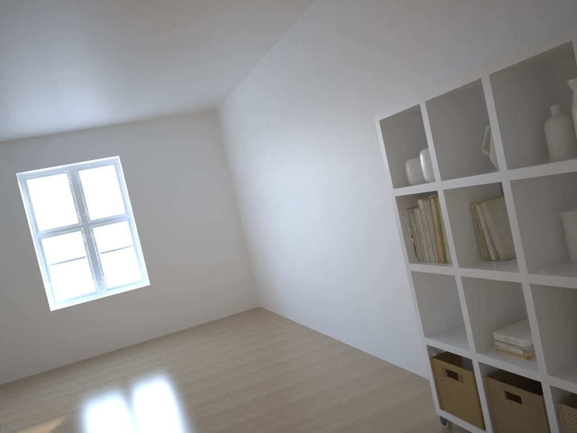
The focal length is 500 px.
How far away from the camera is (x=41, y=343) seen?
604 cm

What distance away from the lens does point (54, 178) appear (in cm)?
636

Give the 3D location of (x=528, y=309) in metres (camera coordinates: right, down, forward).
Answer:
(0.95, 0.33, 1.97)

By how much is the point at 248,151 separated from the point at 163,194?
1417 millimetres

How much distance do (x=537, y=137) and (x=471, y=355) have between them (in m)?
1.05

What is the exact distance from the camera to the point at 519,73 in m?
1.95

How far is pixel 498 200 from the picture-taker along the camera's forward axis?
2.28 metres

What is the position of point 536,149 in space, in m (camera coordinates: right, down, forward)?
(0.97, -0.29, 1.97)

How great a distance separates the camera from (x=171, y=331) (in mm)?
6582

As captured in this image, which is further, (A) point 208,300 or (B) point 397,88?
(A) point 208,300

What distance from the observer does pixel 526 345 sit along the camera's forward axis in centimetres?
212

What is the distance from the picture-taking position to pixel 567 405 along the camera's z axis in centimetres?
196

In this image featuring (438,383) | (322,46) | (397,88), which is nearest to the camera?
(438,383)

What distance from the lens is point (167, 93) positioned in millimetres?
5378

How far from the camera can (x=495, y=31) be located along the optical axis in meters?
2.25

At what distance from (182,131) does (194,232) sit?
4.46 ft

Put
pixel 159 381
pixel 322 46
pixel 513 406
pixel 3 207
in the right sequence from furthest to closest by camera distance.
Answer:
pixel 3 207 → pixel 159 381 → pixel 322 46 → pixel 513 406

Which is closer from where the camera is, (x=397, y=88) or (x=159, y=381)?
(x=397, y=88)

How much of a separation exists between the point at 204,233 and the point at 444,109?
4.88 metres

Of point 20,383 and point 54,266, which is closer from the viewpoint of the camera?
point 20,383

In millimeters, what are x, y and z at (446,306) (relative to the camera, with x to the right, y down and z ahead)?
(873, 453, 2758)

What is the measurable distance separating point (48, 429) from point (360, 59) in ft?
12.4

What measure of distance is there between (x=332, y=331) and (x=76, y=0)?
343 centimetres
